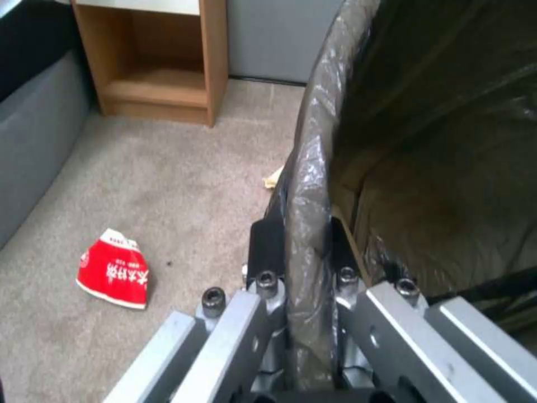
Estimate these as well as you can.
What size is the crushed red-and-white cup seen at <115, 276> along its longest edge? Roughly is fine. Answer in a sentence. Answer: Tip to tip, the crushed red-and-white cup seen at <115, 276> measures about 6 inches.
